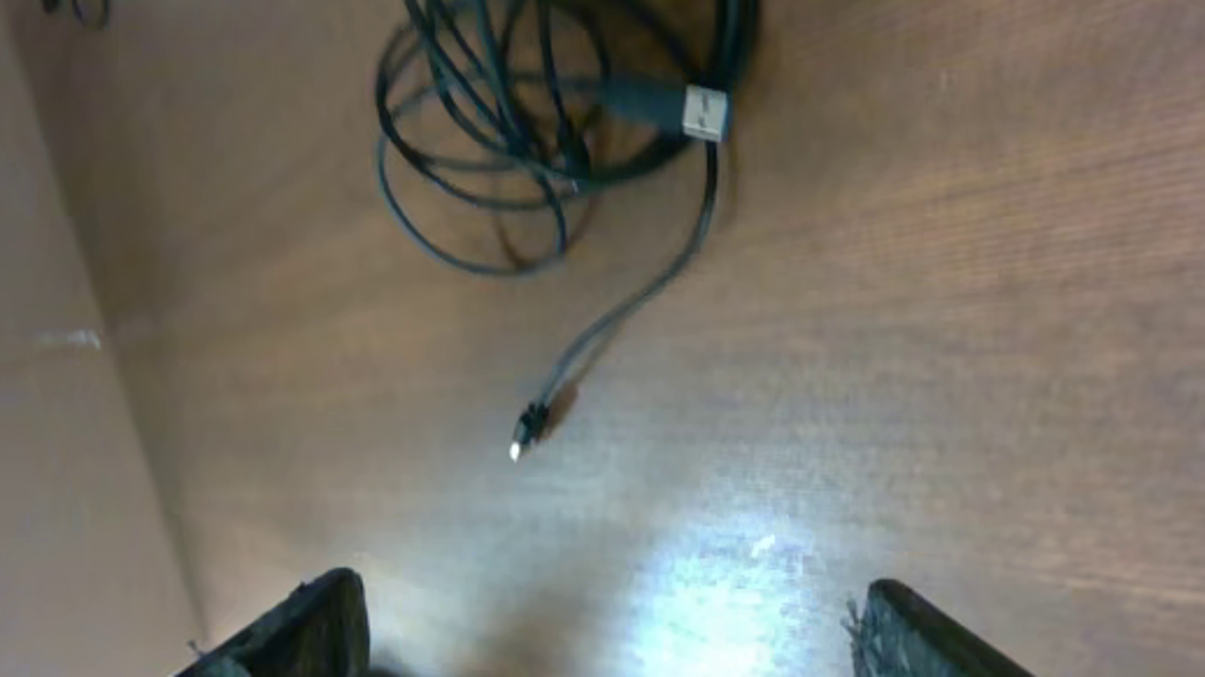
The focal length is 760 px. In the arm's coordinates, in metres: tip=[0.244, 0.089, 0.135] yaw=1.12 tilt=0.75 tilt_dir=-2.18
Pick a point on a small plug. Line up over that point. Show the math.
Small plug: pixel (536, 417)
Spot straight below the gripper: (999, 339)
Error right in the picture ≈ -0.178 m
Error up in the picture ≈ -0.075 m
Picture right, in the arm's axes = (cos(yaw), sin(yaw)) = (cos(1.12), sin(1.12)) = (0.436, 0.900)
Picture up, in the arm's axes = (-sin(yaw), cos(yaw)) = (-0.900, 0.436)
Move = error right × picture right + error up × picture up = -0.178 × (0.436, 0.900) + (-0.075) × (-0.900, 0.436) = (-0.010, -0.193) m
New position = tip + move = (0.244, 0.089) + (-0.010, -0.193) = (0.234, -0.104) m
Distance to move = √((-0.010)² + (-0.193)²) = 0.193 m
Already lined up (within 0.02 m)? 0.193 ≥ 0.02, so no
